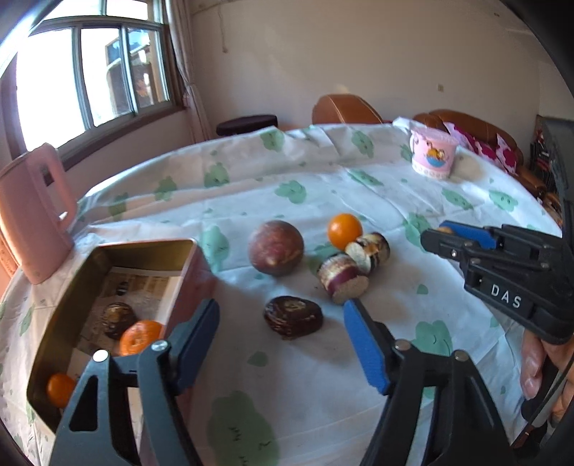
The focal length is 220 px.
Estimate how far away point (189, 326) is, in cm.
8.5
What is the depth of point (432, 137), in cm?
28.9
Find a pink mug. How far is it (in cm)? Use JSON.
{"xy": [433, 148], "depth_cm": 29.3}
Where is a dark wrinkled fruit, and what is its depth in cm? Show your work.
Location: (290, 316)
Opposite edges: (264, 317), (323, 317)
Span in the image = 323 - 264 = 59 px
Physical span ≈ 4.0 cm
Distance from the camera = focal length * physical span / span in the image = 220 * 4.0 / 59 = 14.9 cm
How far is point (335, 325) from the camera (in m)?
0.153
